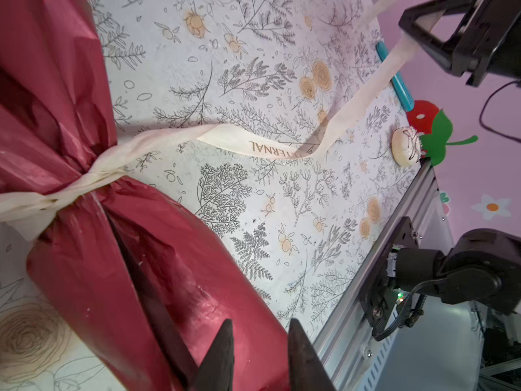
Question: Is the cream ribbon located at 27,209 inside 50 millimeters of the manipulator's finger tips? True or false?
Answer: False

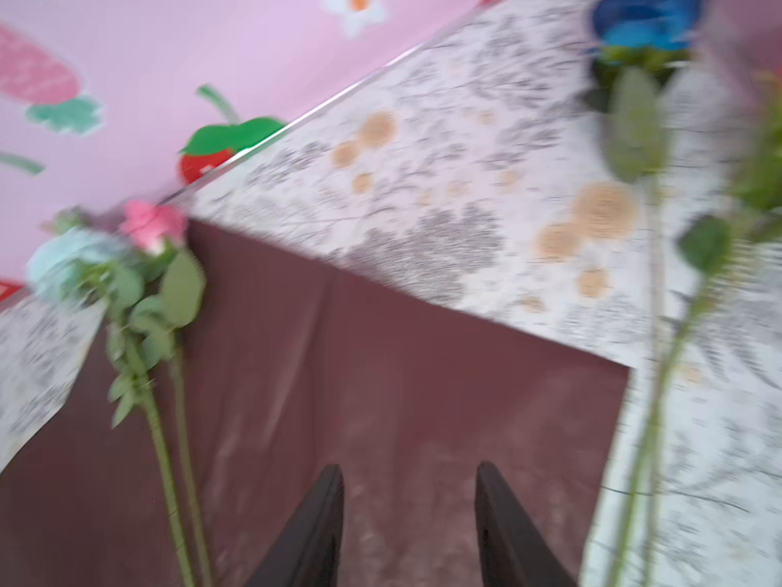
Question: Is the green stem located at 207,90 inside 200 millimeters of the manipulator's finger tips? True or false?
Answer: False

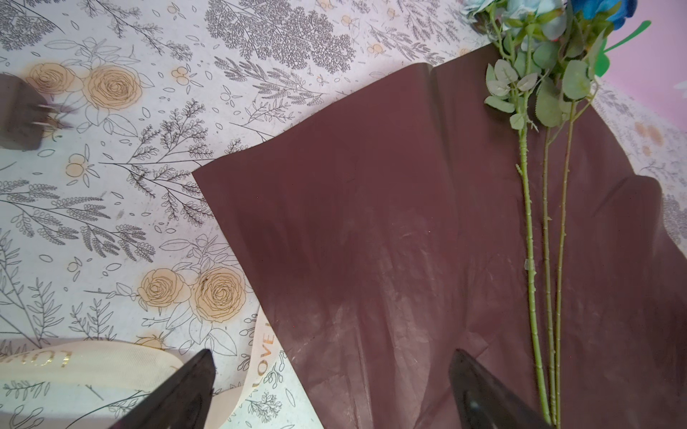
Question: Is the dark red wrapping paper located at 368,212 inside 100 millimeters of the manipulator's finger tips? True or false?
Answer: False

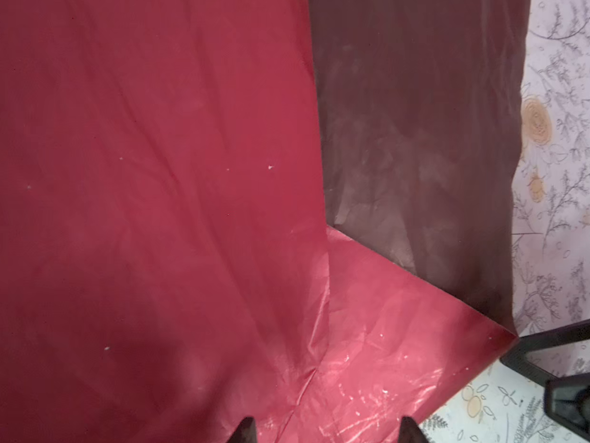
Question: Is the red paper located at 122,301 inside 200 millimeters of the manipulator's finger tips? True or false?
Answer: True

